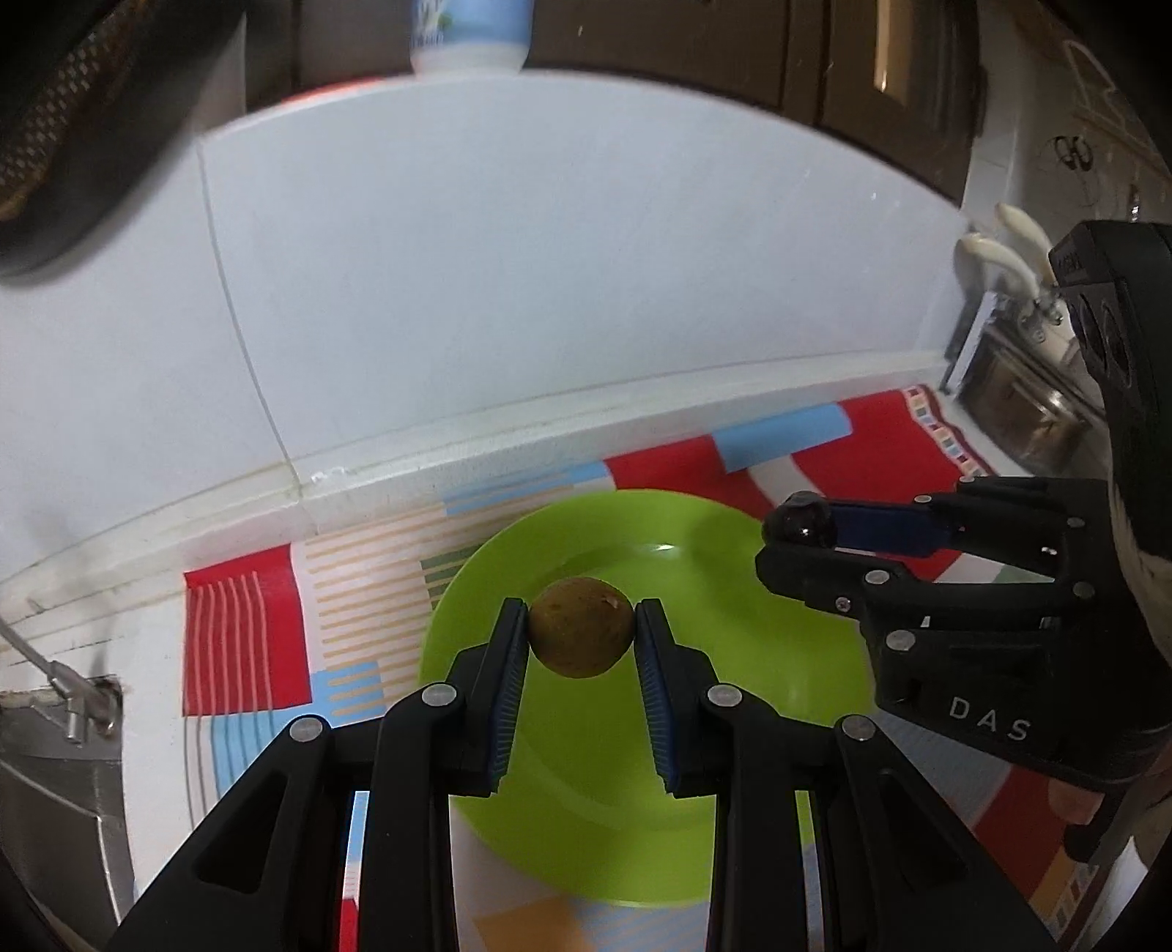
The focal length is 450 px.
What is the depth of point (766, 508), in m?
0.29
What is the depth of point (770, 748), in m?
0.06
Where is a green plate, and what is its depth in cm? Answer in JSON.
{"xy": [584, 814], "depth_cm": 15.2}
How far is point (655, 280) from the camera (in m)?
0.24
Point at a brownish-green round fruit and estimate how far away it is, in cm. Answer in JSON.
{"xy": [579, 622], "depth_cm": 10.6}
